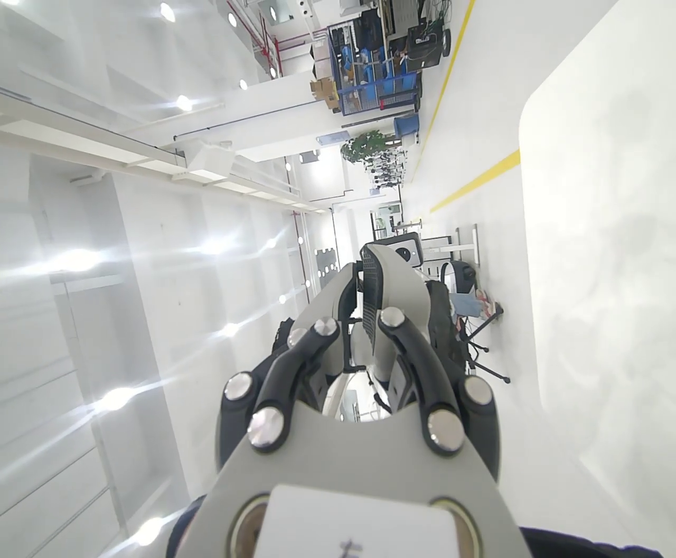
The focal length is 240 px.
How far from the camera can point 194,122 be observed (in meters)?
4.789

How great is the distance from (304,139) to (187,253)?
11.177 feet

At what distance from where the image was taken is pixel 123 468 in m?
3.222

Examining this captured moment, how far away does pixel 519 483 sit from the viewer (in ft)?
6.788

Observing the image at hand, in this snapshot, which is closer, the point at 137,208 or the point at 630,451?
the point at 630,451

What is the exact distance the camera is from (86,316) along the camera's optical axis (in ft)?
11.010

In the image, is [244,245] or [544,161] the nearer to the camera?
[544,161]

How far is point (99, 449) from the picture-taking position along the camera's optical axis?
10.333ft

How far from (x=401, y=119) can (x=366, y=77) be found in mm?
1166

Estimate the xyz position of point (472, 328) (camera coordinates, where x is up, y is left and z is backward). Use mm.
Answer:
(-748, -1260, -2575)

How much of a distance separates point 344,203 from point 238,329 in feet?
15.793

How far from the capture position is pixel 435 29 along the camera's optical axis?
2835 millimetres

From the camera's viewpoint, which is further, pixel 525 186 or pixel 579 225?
pixel 525 186

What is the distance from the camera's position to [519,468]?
2.042 m

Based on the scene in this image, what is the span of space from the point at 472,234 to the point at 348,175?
5.596 m

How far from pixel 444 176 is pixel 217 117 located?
500.6cm

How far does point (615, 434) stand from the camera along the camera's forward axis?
0.942 feet

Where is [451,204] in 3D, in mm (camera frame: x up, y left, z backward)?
(820, -1348, -3401)

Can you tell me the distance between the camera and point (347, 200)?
25.220 ft

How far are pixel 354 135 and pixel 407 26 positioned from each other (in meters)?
2.479

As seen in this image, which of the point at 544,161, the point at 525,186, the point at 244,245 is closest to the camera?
the point at 544,161

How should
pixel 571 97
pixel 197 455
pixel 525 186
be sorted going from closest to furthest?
pixel 571 97
pixel 525 186
pixel 197 455

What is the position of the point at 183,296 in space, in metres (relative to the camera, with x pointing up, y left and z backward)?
(-0.652, 3.176, -4.263)
